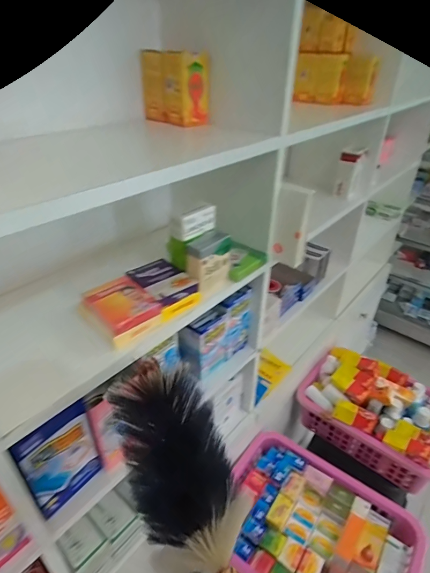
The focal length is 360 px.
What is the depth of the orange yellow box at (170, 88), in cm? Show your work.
Edges: (177, 51), (177, 126)
Physical span ≈ 12.2 cm
Span in pixels = 126 - 51 = 75 px
Depth = focal length · physical span / span in pixels = 360 · 12.2 / 75 = 58.6 cm
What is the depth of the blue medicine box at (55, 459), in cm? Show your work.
Edges: (83, 399), (45, 519)
Physical span ≈ 16.6 cm
Span in pixels = √((83 - 45)² + (519 - 399)²) = 126 px
Depth = focal length · physical span / span in pixels = 360 · 16.6 / 126 = 47.4 cm
